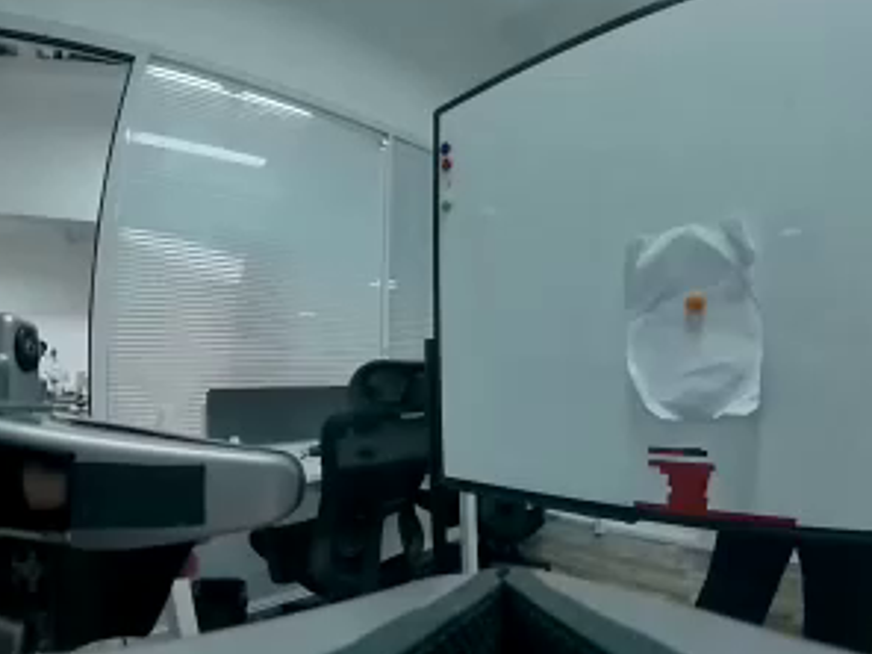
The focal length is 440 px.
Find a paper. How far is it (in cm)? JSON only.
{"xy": [693, 322], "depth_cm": 64.0}
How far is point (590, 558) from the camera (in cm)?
238.9
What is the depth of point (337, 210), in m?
2.055
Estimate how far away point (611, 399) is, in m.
0.725
